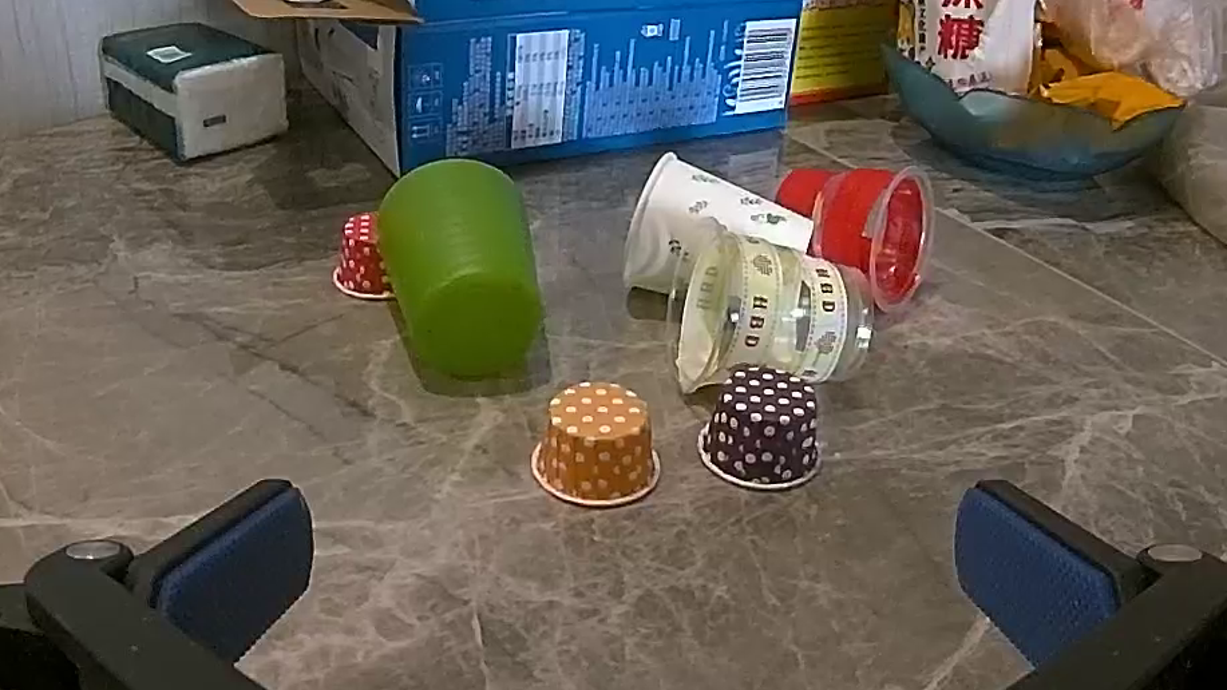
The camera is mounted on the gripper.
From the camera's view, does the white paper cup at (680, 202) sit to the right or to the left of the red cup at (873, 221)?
left
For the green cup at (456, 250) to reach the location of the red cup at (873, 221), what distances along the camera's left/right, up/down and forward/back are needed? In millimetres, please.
189 right, 14 up, 60 forward
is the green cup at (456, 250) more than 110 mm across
no
